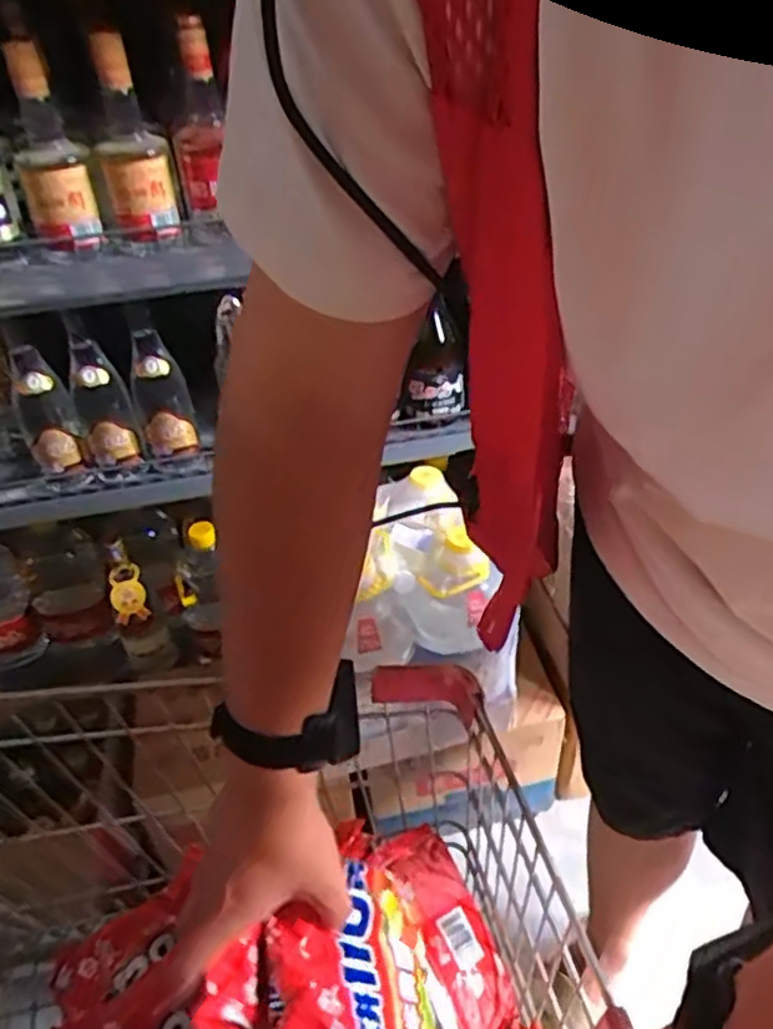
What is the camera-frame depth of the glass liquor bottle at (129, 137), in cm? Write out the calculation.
Edge pixels: (101, 29), (153, 236)
Physical span across the line of sight ≈ 24.2 cm
Span in pixels = √((153 − 101)² + (236 − 29)²) = 213 px
Focal length ≈ 760 px
Distance = focal length × physical span ÷ span in pixels = 760 × 24.2 ÷ 213 = 86.3 cm
